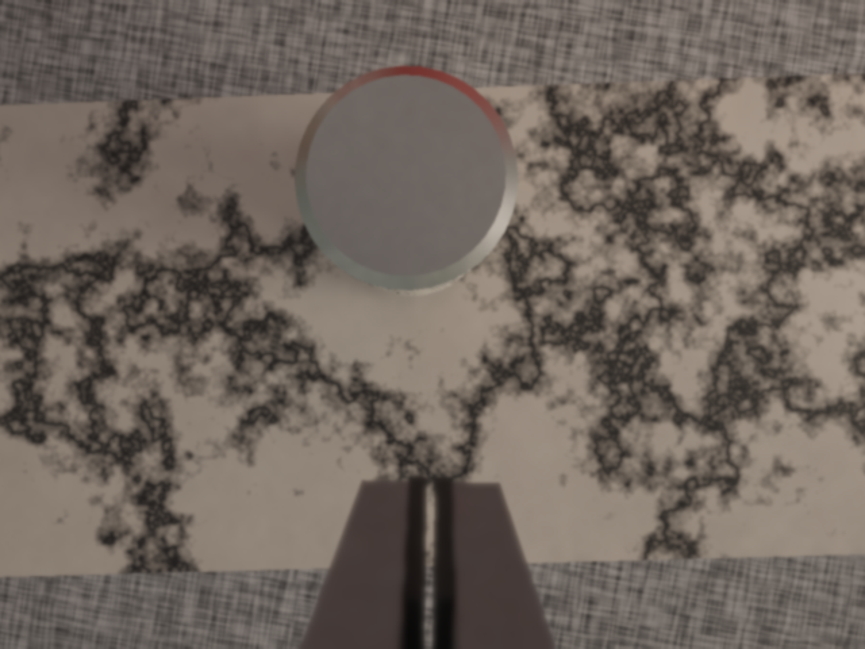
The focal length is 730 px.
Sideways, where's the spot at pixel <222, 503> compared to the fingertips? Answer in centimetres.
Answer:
9.6 centimetres to the left
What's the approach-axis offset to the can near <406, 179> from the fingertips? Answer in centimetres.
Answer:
Roughly 13.3 centimetres
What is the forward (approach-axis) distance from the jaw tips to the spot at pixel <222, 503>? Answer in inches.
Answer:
Roughly 6.9 inches
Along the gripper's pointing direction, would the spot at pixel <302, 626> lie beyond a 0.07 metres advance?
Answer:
Yep
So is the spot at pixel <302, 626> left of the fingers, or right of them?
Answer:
Left
